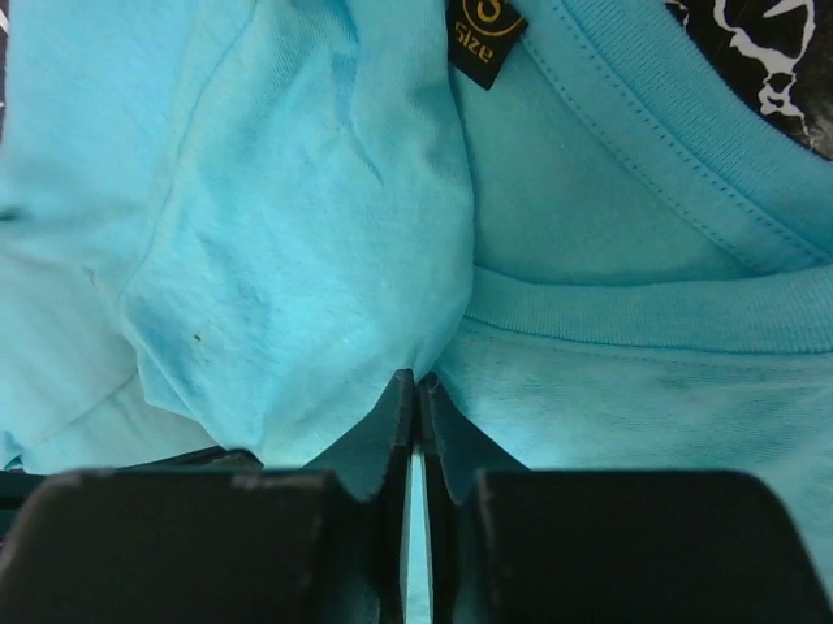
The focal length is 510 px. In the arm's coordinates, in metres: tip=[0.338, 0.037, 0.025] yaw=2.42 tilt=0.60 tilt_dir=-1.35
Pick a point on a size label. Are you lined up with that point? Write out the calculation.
Size label: pixel (484, 26)
Spot straight below the gripper: (436, 360)
Gap right in the picture ≈ 0.016 m
Gap up in the picture ≈ 0.091 m
Picture right, in the arm's axes = (cos(yaw), sin(yaw)) = (cos(2.42), sin(2.42)) = (-0.751, 0.661)
Picture up, in the arm's axes = (-sin(yaw), cos(yaw)) = (-0.661, -0.751)
Move = gap right · picture right + gap up · picture up = 0.016 · (-0.751, 0.661) + 0.091 · (-0.661, -0.751) = (-0.072, -0.058) m
Target = tip + move = (0.338, 0.037) + (-0.072, -0.058) = (0.266, -0.021) m
Length of the move = √((-0.072)² + (-0.058)²) = 0.092 m
Lined up (within 0.02 m)? 0.092 ≥ 0.02, so no
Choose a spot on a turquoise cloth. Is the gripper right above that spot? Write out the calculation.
Turquoise cloth: pixel (276, 215)
Spot straight below the gripper: (436, 360)
Gap right in the picture ≈ -0.048 m
Gap up in the picture ≈ 0.043 m
Picture right, in the arm's axes = (cos(yaw), sin(yaw)) = (cos(2.42), sin(2.42)) = (-0.751, 0.661)
Picture up, in the arm's axes = (-sin(yaw), cos(yaw)) = (-0.661, -0.751)
Move = gap right · picture right + gap up · picture up = -0.048 · (-0.751, 0.661) + 0.043 · (-0.661, -0.751) = (0.008, -0.064) m
Target = tip + move = (0.338, 0.037) + (0.008, -0.064) = (0.346, -0.027) m
Length of the move = √(0.008² + (-0.064)²) = 0.064 m
Lined up (within 0.02 m)? 0.064 ≥ 0.02, so no
